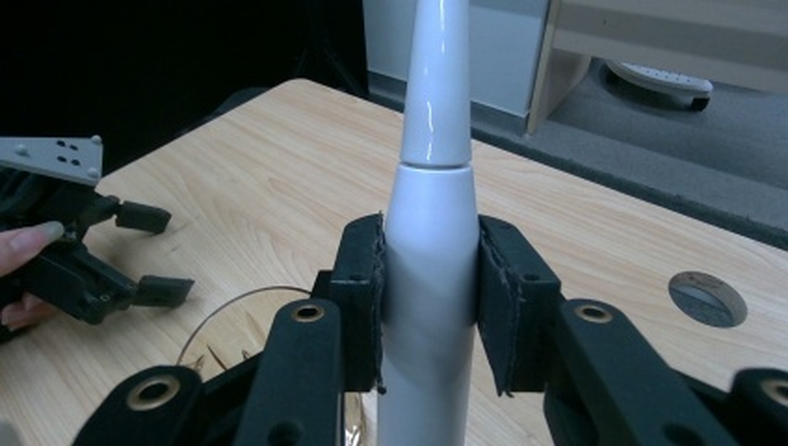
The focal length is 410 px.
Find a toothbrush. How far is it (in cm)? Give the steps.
Location: (433, 242)
Endpoints: (385, 221), (478, 225)
Span in pixels = sqrt((478 - 385)^2 + (225 - 221)^2) = 93 px
Physical span ≈ 2.1 cm
Depth = focal length * physical span / span in pixels = 410 * 2.1 / 93 = 9.3 cm
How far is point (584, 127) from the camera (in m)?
1.50
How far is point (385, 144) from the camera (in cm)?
46.2
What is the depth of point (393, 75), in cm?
162.5
